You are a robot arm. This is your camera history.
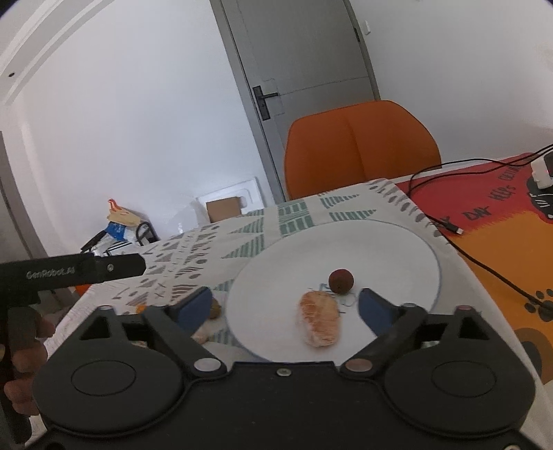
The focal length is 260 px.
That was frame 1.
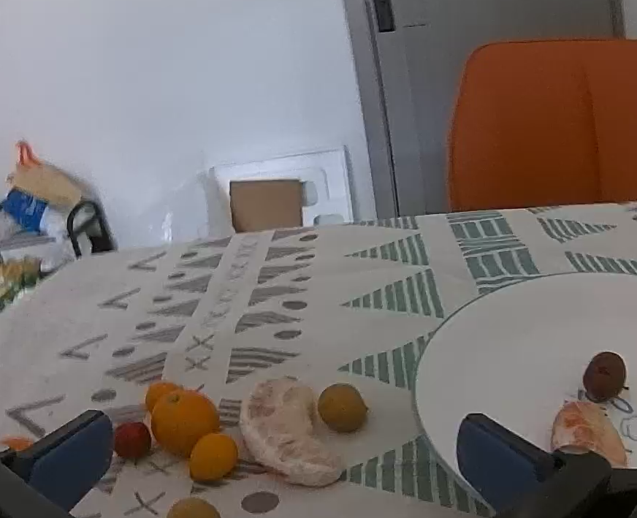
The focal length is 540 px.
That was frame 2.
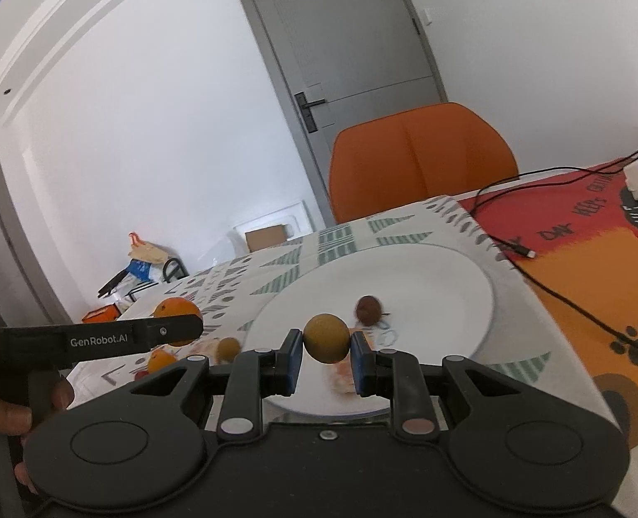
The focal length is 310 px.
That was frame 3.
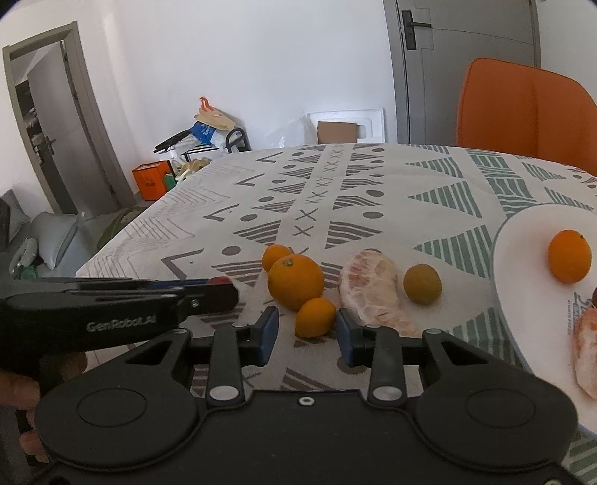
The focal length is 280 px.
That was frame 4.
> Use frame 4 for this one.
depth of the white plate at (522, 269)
Roughly 15.3 cm.
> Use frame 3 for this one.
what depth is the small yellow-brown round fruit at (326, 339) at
Estimated at 12.8 cm.
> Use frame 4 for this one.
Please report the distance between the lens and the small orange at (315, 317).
Roughly 16.7 cm from the viewpoint.
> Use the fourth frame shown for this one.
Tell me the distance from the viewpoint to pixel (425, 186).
Maybe 29.1 cm.
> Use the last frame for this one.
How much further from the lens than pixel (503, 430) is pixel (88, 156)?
Estimated 194.4 cm.
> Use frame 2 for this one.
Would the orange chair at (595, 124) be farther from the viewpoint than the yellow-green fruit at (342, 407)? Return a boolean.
True
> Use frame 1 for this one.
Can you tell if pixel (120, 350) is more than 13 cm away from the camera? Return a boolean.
False
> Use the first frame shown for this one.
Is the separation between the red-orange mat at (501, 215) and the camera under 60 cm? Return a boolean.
True
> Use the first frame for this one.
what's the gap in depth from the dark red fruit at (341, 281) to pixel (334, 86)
I'd say 123.3 cm.
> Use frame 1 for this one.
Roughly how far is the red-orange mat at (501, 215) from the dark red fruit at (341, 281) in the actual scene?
My estimate is 28.1 cm.
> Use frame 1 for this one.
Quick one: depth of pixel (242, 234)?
Pixel (242, 234) sits about 47.0 cm away.
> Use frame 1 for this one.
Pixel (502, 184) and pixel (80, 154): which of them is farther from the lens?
Pixel (80, 154).
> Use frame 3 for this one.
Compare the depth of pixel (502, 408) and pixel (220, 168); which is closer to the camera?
The closer one is pixel (502, 408).
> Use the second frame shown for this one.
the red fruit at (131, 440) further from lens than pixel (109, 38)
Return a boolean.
False
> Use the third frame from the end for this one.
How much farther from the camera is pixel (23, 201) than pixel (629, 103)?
The gap is 106.8 cm.
